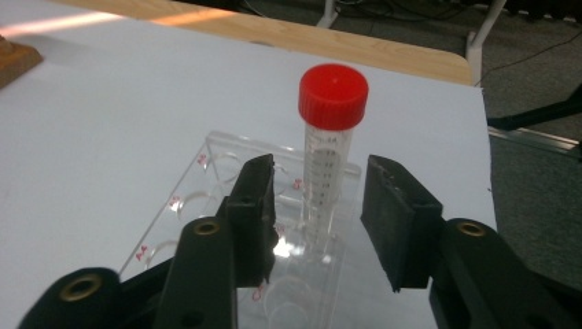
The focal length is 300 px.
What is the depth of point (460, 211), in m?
0.206
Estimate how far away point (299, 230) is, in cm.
18.1
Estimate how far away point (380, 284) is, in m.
0.176
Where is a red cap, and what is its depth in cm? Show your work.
Location: (334, 85)
Opposite edges: (299, 97), (367, 97)
Span in pixels = 367 - 299 = 68 px
Real span ≈ 2.0 cm
Depth = focal length × real span / span in pixels = 300 × 2.0 / 68 = 8.8 cm
